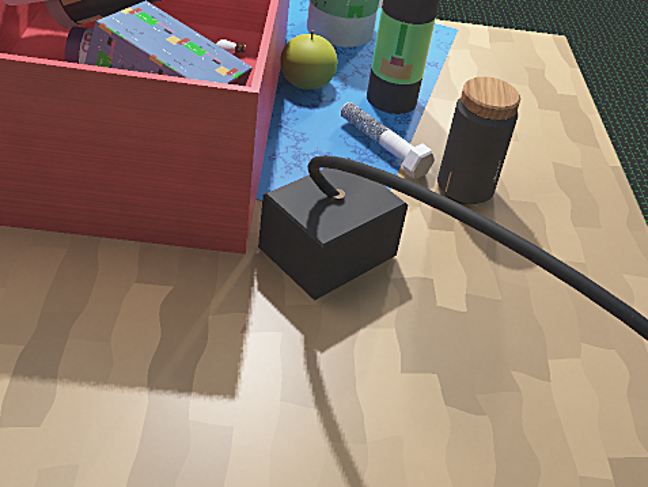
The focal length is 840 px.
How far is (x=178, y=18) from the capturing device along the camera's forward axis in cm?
103.8

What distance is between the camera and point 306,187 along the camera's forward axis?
0.73 meters

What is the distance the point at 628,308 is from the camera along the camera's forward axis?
45.1cm

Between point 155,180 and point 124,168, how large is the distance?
0.087 feet

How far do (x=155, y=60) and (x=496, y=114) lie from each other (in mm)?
309

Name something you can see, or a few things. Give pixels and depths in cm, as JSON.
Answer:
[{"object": "bolt", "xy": [390, 142], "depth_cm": 87.3}, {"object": "jar", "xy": [478, 139], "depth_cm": 78.7}]

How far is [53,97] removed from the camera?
2.157 feet

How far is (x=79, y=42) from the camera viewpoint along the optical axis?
0.88 meters

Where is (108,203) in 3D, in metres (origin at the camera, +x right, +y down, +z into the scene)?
(-0.182, -0.034, 0.727)

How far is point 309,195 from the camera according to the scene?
0.73 metres

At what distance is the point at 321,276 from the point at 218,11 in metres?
0.47

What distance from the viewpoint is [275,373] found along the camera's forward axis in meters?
0.67

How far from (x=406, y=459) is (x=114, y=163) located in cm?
32.8

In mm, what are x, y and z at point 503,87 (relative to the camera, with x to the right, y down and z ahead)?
(172, -149, 792)

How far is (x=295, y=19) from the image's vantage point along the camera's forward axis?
42.82 inches
